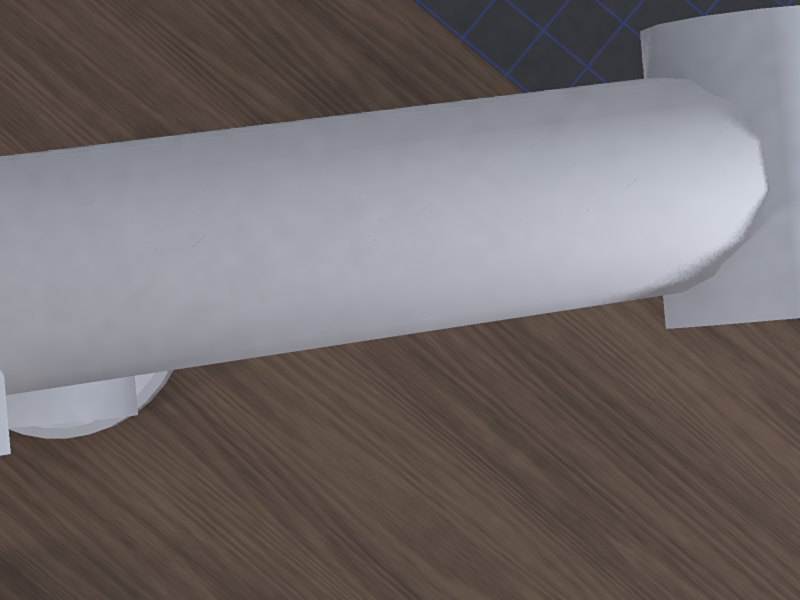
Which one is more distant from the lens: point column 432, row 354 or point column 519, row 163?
Point column 432, row 354
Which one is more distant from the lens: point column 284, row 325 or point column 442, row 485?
Point column 442, row 485
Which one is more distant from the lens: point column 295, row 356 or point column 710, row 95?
Point column 295, row 356
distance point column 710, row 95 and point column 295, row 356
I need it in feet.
1.5 feet
